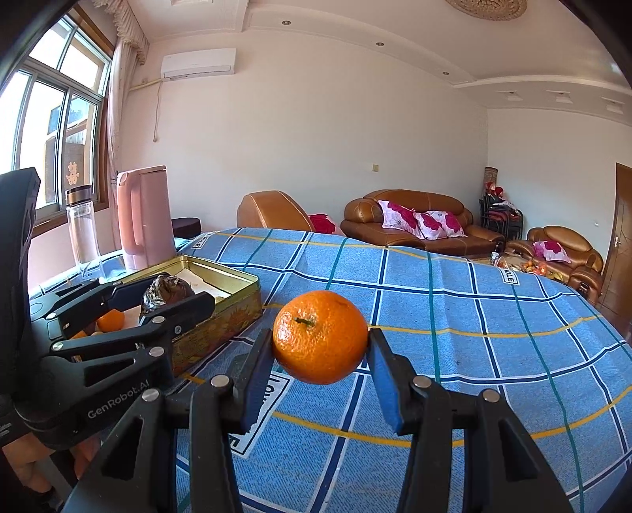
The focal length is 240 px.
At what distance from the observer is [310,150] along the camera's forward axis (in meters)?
2.407

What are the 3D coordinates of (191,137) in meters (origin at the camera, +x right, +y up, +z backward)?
(-1.292, 1.359, -1.939)

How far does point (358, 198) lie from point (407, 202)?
596 millimetres

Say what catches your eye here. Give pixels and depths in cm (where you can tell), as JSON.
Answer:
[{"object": "orange tangerine", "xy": [321, 337], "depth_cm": 9.9}, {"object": "tray", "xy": [221, 270], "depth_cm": 35.0}, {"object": "blue checked cloth", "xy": [454, 316], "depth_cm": 29.1}, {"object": "clear bottle", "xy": [83, 231]}, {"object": "mangosteen", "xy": [168, 294], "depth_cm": 13.1}]

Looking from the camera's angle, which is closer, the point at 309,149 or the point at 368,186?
the point at 309,149

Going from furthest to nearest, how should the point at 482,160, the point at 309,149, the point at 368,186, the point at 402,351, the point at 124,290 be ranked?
the point at 482,160, the point at 368,186, the point at 309,149, the point at 402,351, the point at 124,290

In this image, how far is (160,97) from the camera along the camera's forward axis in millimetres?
1602

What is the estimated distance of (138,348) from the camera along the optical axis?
0.087 m

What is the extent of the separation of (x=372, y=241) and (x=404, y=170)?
54.21 inches

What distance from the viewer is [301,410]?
0.177 metres

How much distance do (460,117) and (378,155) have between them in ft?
6.135

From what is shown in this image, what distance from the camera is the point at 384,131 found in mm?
2579

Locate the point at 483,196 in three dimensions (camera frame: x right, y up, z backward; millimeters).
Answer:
(2651, 1215, -3109)

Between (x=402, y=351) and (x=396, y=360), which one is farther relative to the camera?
(x=402, y=351)

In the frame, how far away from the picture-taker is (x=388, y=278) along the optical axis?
0.359 m

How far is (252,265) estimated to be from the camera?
0.412m

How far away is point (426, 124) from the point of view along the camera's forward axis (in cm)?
269.9

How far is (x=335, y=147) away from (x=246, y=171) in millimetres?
1031
